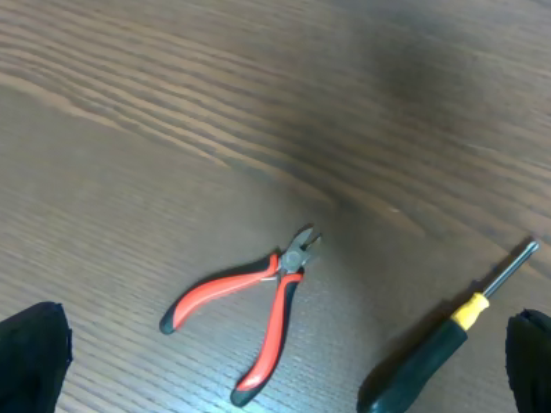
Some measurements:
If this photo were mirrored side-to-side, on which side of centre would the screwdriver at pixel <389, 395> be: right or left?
Left

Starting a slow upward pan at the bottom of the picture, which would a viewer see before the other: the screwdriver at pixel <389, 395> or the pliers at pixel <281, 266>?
The screwdriver

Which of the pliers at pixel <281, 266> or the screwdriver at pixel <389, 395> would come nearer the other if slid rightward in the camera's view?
The pliers

